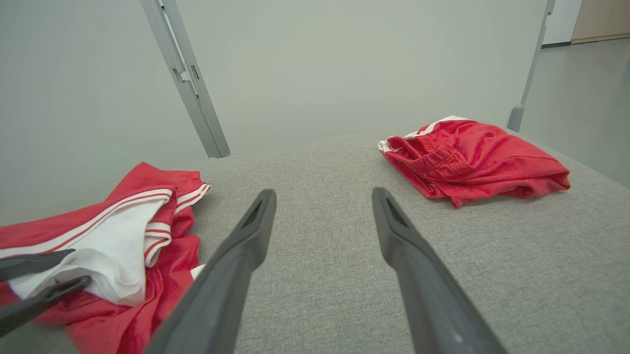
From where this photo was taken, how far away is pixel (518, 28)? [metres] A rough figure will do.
Around 0.66 m.

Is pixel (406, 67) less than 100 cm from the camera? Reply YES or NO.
YES.

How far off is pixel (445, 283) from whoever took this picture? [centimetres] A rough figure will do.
Around 6 cm.

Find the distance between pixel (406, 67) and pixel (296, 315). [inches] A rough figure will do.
Around 28 in.

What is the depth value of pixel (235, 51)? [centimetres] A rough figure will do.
Around 62 cm.

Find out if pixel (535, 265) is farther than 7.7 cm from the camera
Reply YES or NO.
YES.

